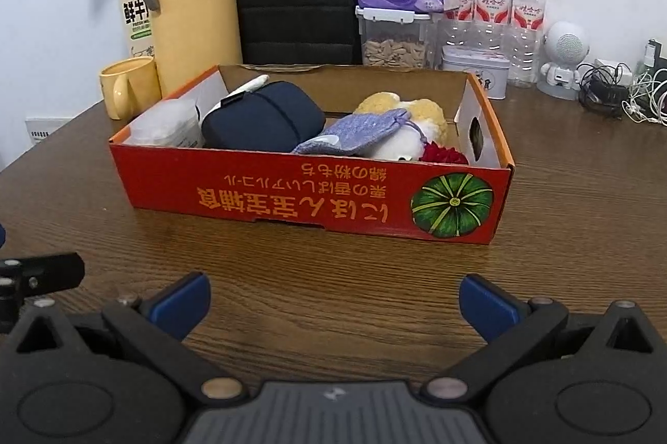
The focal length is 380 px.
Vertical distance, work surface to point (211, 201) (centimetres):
2.2
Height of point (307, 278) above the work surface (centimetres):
0.0
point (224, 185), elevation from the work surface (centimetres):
4.0
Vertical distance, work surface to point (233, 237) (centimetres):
0.0
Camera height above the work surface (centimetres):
19.9
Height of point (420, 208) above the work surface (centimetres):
3.4
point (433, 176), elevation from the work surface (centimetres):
6.3
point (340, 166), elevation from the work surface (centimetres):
6.5
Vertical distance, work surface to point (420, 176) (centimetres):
6.2
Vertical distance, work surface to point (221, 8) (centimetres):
14.3
